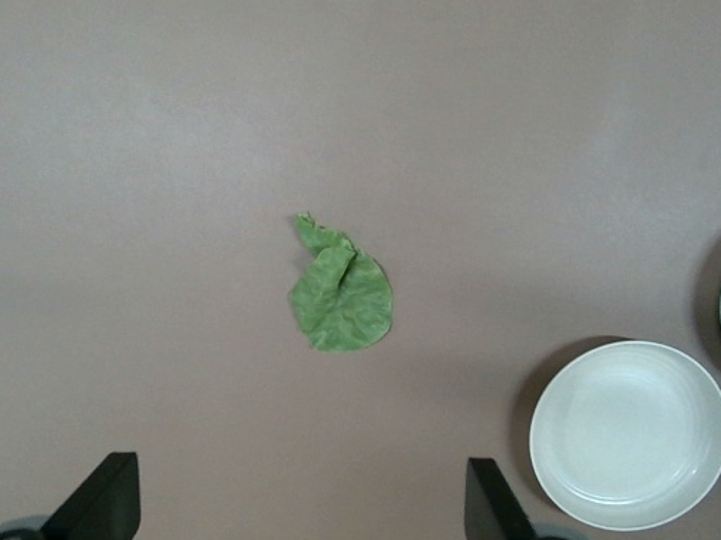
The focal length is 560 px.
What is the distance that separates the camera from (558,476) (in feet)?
1.906

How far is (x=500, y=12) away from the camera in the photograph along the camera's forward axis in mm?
545

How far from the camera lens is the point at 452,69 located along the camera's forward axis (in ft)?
1.803

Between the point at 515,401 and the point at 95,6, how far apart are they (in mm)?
584

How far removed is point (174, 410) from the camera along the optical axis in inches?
22.90

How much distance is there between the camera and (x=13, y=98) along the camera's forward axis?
1.793ft

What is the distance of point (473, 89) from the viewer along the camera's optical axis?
0.552 metres

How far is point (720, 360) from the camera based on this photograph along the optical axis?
58.1 cm

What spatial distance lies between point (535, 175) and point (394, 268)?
0.168m

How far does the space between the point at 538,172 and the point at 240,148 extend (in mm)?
299

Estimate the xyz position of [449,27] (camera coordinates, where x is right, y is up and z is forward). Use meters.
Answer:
(0.086, 0.236, 0.546)

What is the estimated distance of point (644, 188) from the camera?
56.4cm

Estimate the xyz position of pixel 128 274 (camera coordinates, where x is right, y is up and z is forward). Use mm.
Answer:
(-241, -5, 566)

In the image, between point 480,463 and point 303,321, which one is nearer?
point 480,463

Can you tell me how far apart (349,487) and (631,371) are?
1.041 feet

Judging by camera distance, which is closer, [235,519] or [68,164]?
[68,164]

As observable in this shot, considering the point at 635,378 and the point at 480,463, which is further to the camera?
the point at 635,378

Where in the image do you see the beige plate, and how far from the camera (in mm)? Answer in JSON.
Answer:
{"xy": [631, 433], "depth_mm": 582}
